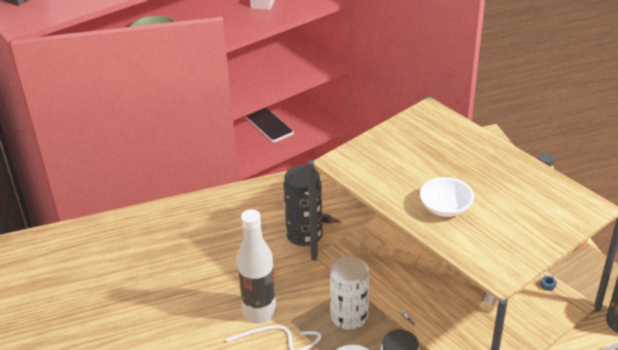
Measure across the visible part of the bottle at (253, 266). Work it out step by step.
Actual span ≈ 5.8 cm
Edge pixels: (237, 268), (271, 265)
Apparent span = √((271 − 237)² + (268 − 265)²) = 34 px
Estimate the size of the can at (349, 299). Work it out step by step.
Actual span ≈ 13.1 cm
Edge pixels: (349, 257), (349, 329)
Apparent span = 329 − 257 = 72 px
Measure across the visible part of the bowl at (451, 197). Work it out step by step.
Actual span ≈ 8.3 cm
Edge pixels: (421, 197), (473, 197)
Apparent span = 473 − 421 = 52 px
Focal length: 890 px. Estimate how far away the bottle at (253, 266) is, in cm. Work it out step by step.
Depth = focal length × actual span / apparent span = 890 × 5.8 / 34 = 151.8 cm
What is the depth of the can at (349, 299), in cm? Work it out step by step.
Depth = focal length × actual span / apparent span = 890 × 13.1 / 72 = 161.9 cm
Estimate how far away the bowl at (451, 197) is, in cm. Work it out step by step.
Depth = focal length × actual span / apparent span = 890 × 8.3 / 52 = 142.1 cm
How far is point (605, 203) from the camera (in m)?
1.453
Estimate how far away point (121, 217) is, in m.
1.811
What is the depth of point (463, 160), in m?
1.548
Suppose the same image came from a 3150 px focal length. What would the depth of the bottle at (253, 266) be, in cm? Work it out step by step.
Depth = focal length × actual span / apparent span = 3150 × 5.8 / 34 = 537.4 cm
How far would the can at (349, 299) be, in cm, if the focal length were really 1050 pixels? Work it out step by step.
Depth = focal length × actual span / apparent span = 1050 × 13.1 / 72 = 191.0 cm
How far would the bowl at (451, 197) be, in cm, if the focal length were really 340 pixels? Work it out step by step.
Depth = focal length × actual span / apparent span = 340 × 8.3 / 52 = 54.3 cm
